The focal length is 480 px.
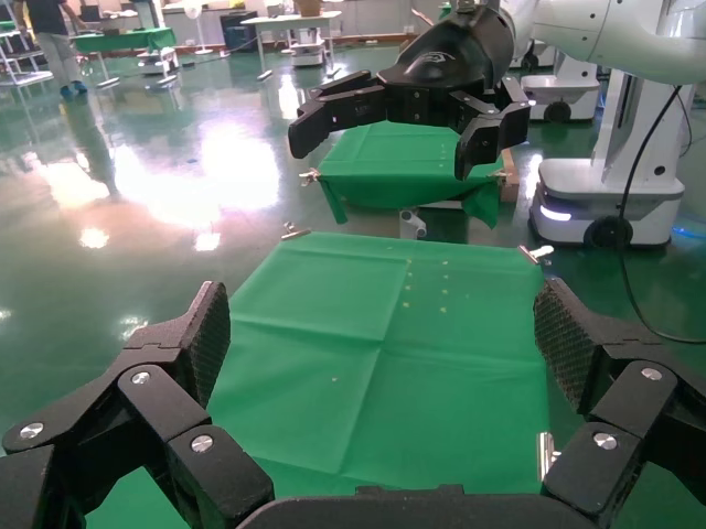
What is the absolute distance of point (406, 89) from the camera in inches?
12.92

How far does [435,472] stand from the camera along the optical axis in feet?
1.995

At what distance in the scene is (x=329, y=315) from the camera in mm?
858

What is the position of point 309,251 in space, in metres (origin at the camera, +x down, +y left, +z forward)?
(-0.027, 0.093, 1.024)

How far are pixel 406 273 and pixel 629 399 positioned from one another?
87.5 cm

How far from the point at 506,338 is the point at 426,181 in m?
0.727

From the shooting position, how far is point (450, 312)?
0.878m

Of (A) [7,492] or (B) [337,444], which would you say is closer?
(A) [7,492]

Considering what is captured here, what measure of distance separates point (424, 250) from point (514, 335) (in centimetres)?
29.4

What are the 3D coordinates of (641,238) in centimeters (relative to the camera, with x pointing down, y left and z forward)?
(-10.6, -118.7, 197.0)

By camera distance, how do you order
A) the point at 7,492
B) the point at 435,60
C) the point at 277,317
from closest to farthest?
the point at 7,492
the point at 435,60
the point at 277,317

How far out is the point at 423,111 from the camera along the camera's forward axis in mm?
338

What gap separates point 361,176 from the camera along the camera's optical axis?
1443mm

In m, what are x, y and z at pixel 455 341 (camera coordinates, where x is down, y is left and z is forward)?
(0.130, -0.173, 0.815)

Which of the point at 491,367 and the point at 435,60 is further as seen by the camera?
the point at 491,367

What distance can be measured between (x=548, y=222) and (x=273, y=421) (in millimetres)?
1673

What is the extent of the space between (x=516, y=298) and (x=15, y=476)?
91.6cm

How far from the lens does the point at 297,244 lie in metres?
1.051

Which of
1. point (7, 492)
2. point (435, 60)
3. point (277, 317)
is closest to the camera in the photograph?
point (7, 492)

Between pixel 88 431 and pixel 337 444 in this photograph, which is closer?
pixel 88 431

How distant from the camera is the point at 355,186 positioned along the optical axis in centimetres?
146.4

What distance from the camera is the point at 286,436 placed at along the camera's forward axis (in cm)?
64.5

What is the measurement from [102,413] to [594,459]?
0.320 ft
